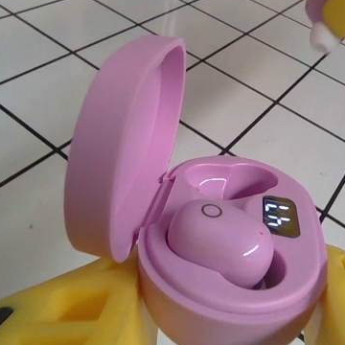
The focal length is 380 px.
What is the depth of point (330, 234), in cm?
29.7
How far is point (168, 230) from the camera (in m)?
0.08
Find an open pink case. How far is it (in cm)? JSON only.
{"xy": [123, 148], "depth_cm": 5.6}
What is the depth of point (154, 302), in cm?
6.9
